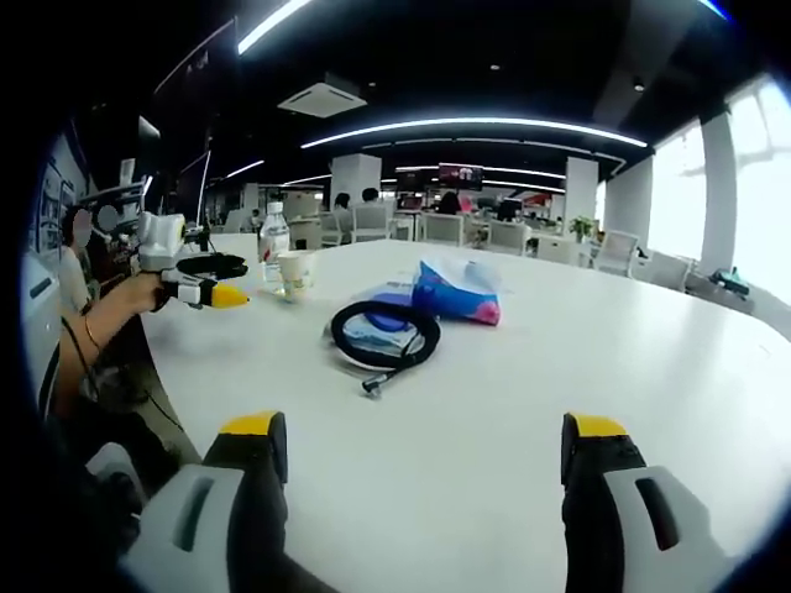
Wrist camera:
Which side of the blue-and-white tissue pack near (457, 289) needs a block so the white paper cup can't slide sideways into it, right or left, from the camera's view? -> Left.
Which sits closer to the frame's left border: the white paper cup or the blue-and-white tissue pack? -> The white paper cup.
